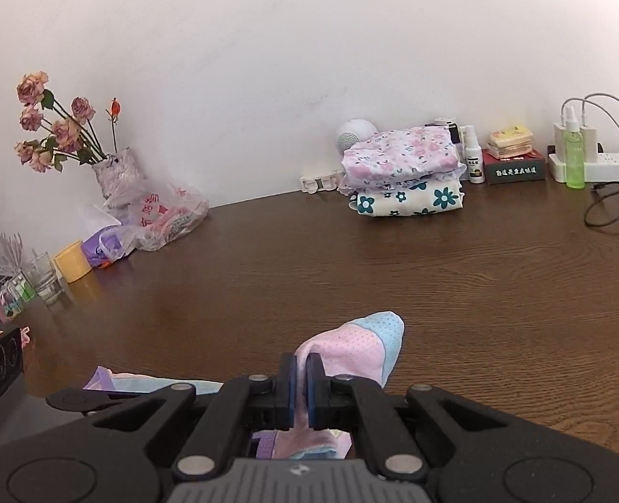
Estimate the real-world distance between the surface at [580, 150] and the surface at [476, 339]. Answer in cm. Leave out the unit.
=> 37.8
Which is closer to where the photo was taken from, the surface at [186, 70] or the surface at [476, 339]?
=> surface at [476, 339]
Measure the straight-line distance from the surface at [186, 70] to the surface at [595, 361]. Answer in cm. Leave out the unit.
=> 89.8
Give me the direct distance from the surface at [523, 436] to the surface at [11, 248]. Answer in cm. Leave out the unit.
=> 267.2
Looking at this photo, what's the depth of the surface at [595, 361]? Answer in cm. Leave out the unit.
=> 19.2
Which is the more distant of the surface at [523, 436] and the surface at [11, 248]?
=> surface at [11, 248]
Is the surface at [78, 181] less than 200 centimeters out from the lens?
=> Yes.
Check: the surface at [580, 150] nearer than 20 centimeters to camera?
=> No.
